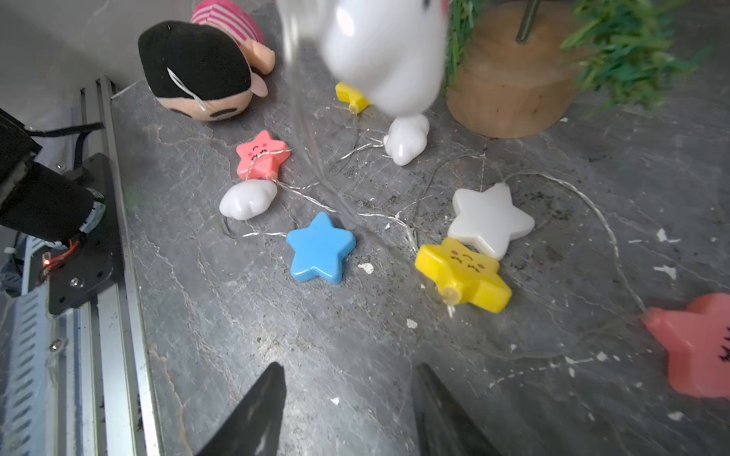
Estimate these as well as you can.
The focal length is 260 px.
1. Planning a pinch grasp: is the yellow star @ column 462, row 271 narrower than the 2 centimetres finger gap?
No.
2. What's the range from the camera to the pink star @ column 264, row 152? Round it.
26 centimetres.
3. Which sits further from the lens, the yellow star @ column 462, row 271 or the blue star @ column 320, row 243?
The blue star.
